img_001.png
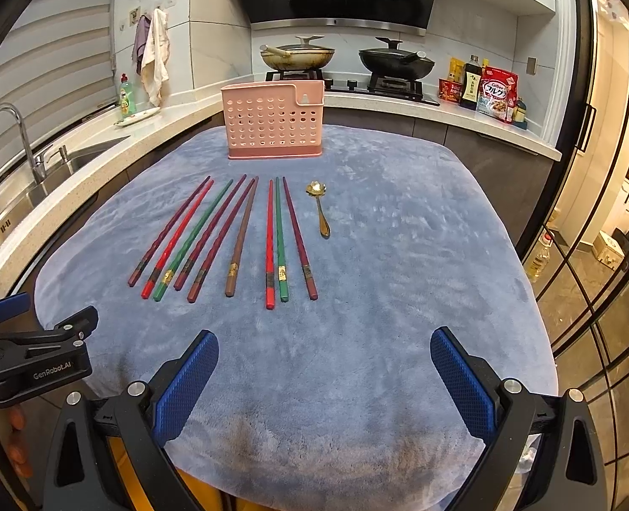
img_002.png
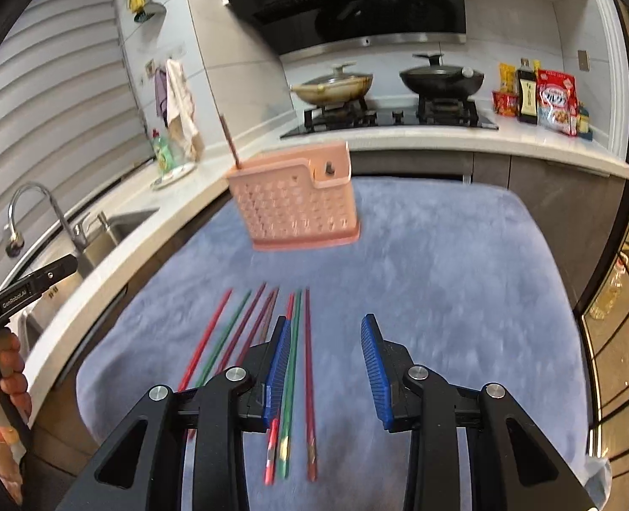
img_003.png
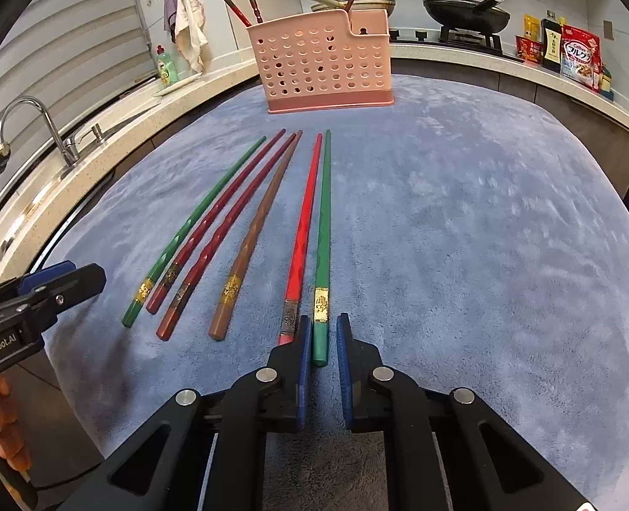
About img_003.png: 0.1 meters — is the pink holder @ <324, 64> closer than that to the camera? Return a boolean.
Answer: false
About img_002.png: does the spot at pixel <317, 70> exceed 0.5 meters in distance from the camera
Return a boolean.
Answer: true
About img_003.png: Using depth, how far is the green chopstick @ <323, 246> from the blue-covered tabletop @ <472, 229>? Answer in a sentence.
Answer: It comes to 0.098 meters.
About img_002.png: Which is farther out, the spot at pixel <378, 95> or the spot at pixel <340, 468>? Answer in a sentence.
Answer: It would be the spot at pixel <378, 95>.
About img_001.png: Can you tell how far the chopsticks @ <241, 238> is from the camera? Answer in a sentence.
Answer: That's 0.295 meters.
